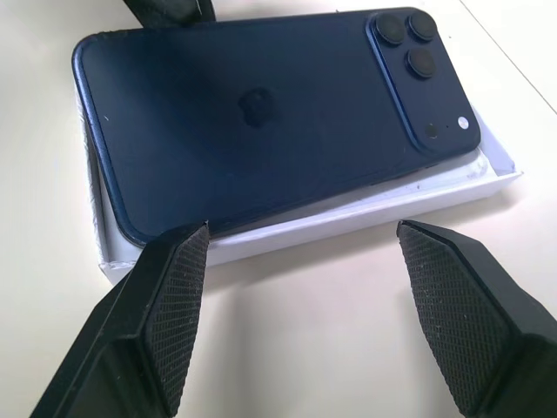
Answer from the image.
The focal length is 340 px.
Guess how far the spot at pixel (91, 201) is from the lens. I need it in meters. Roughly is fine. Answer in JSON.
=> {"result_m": 0.11}
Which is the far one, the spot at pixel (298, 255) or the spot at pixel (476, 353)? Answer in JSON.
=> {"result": "spot at pixel (298, 255)"}
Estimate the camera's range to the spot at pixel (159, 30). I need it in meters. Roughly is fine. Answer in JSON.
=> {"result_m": 0.12}
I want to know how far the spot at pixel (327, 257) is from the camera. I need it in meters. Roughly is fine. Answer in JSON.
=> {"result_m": 0.14}
